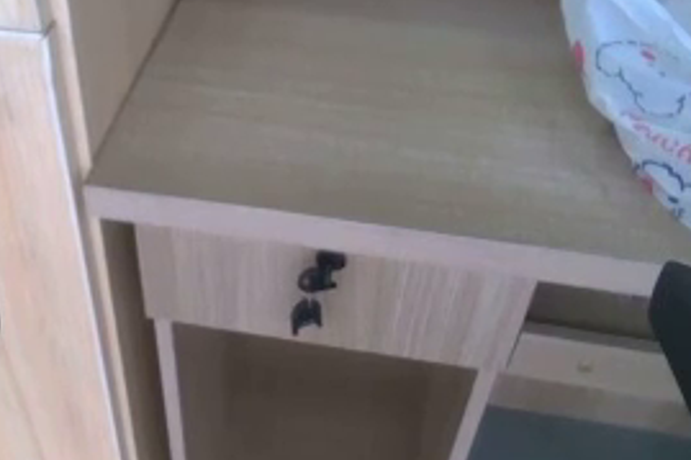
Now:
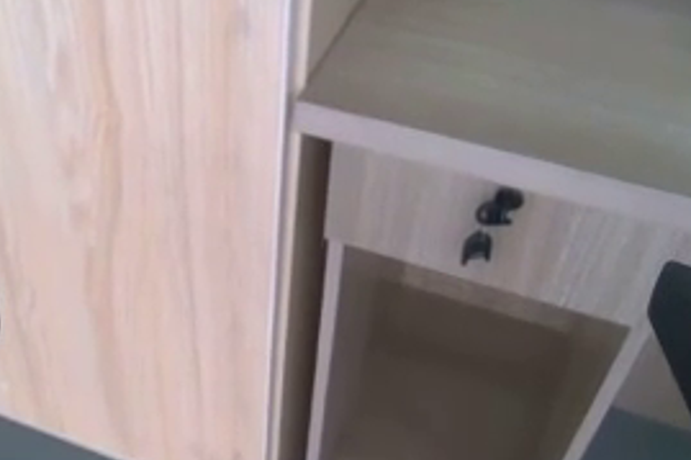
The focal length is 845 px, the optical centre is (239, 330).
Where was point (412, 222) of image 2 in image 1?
[235, 294]
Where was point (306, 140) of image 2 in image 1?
[105, 224]
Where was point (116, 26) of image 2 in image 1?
out of view
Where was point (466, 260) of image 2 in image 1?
[298, 327]
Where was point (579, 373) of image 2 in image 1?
[440, 399]
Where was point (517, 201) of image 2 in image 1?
[339, 263]
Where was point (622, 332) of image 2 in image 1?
[471, 373]
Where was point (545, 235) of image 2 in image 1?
[375, 292]
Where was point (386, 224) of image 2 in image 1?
[209, 299]
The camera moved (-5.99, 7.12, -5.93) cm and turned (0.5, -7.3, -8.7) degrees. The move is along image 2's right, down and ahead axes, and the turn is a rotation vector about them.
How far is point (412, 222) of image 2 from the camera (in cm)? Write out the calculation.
In image 1: (235, 294)
Lens distortion: small
Corrected for the turn = (235, 294) rotated by (-0.5, 7.3, 8.7) degrees = (348, 309)
Shift in y = 309 − 222 = 87 px
Pixels from centre = 309 − 330 = -21 px
Depth = (focal length × move down − pixels from centre × move ahead) / shift = (845 × 7.12 − (-21) × (-5.93)) / 87 = (6016.4 − 124.53) / 87 = 5891.87 / 87 = 67.7 cm
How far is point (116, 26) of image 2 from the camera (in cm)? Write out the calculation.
In image 1: out of view, so can't triangulate
Depth by eye ≈ 64.7 cm
